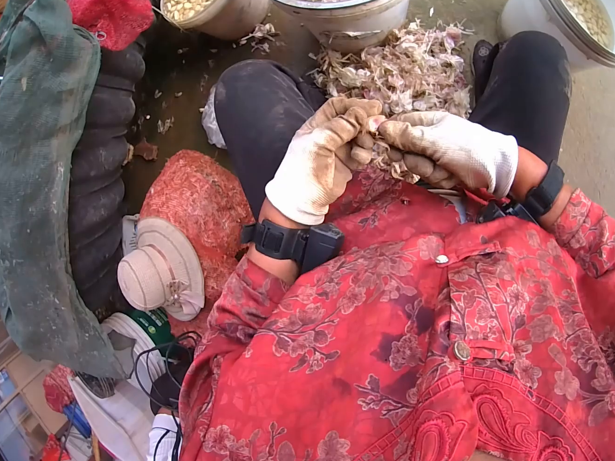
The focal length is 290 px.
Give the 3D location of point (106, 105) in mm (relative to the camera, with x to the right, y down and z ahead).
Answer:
(-555, -314, 573)

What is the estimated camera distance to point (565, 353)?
0.113m

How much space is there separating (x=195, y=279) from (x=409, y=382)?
66.8 cm

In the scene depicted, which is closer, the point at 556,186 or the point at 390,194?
the point at 556,186

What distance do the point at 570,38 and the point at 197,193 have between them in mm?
946

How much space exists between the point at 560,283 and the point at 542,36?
317mm

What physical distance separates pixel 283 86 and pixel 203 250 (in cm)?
51.4

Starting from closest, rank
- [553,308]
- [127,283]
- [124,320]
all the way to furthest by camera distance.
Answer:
[553,308] < [127,283] < [124,320]

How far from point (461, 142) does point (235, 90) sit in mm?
279

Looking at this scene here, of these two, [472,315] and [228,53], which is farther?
[228,53]

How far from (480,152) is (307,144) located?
163mm

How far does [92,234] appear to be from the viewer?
0.643 m

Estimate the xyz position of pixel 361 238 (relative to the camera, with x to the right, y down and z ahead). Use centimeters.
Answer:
(6.1, 1.0, 32.1)

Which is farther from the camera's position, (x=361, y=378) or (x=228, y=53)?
(x=228, y=53)

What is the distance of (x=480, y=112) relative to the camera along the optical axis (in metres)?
0.309

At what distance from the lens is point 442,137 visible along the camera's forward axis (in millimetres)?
227

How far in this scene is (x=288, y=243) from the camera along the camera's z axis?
0.998 ft

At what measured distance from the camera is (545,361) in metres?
0.113

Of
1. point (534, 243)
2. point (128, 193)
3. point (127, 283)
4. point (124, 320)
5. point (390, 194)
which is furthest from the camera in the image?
point (128, 193)

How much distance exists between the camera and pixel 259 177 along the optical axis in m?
0.375

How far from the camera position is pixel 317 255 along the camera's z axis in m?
0.302

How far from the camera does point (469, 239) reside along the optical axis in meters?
0.205

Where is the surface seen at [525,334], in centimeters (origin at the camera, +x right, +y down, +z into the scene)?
(13.4, 6.9, 13.4)
